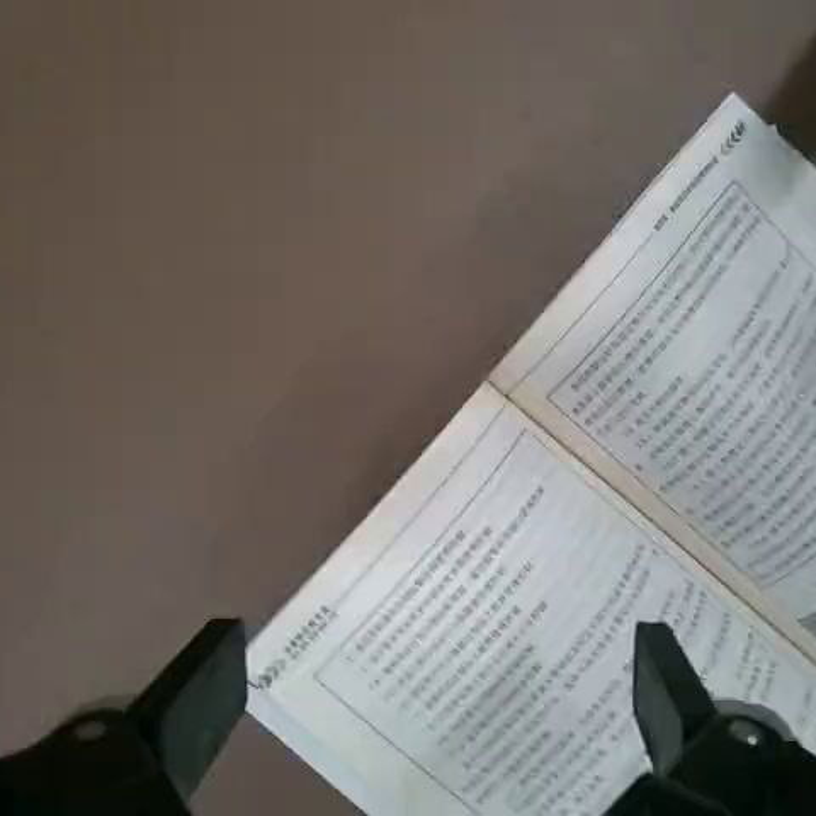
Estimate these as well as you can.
What about the pages @ (697,493), within 3.8 in of the jaw tips? True or false?
Answer:
false
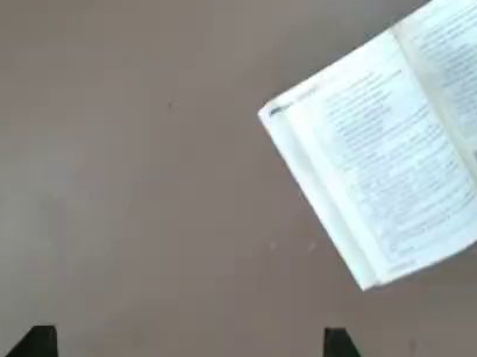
What about the book @ (436,181), within 8 in of the jaw tips? True or false?
Answer:
false
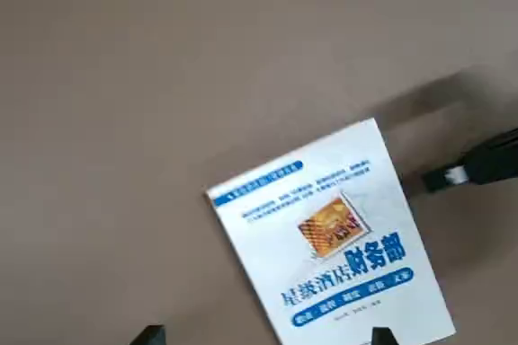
What about the book @ (338,242), within 10 in of the jaw tips? True or false?
Answer:
true
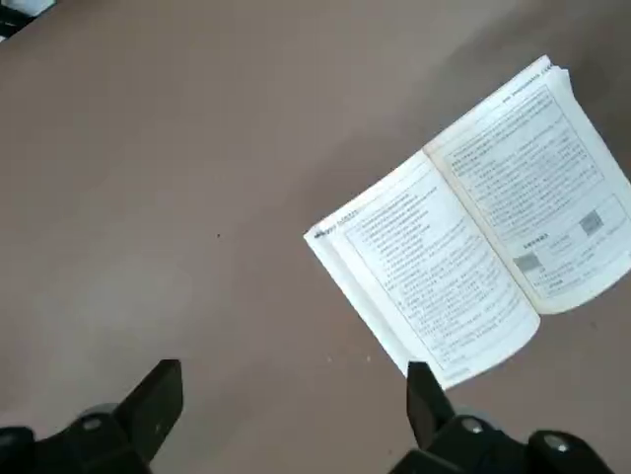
What about the book @ (473,267), within 5 in of the jaw tips? True or false?
Answer:
false
